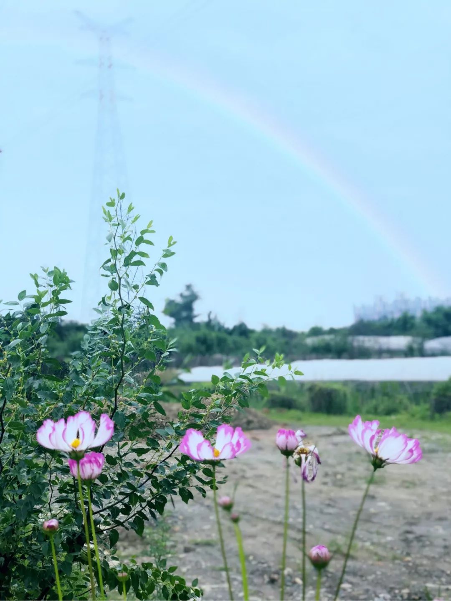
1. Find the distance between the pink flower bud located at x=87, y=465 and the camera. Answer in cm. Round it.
83 centimetres.
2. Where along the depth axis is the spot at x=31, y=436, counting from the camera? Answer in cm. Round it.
104 centimetres.
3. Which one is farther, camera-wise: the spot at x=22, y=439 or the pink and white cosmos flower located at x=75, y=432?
The spot at x=22, y=439.
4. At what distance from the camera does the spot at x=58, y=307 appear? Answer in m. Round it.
1.10 metres.
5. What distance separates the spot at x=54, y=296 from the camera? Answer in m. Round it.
1.09 metres.
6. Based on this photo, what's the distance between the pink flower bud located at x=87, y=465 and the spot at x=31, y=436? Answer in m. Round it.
0.23 metres.
